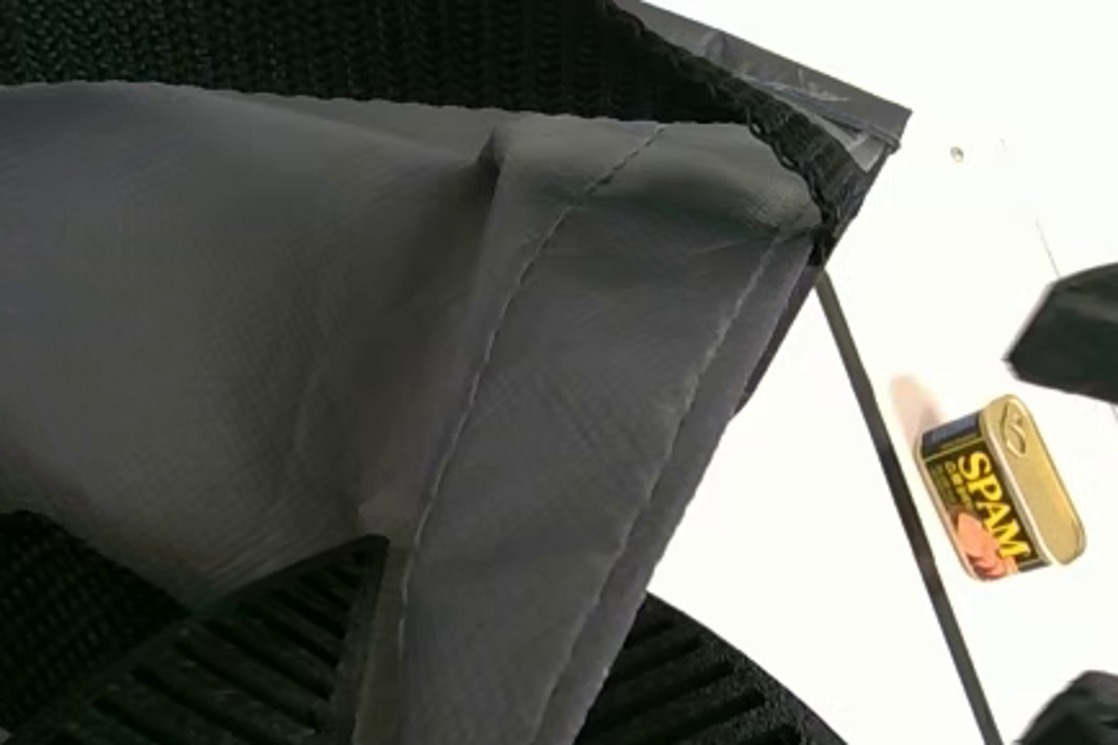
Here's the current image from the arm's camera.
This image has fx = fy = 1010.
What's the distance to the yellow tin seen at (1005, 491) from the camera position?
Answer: It's roughly 54.9 cm from the lens.
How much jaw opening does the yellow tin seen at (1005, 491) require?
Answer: I'd estimate 7.0 cm.
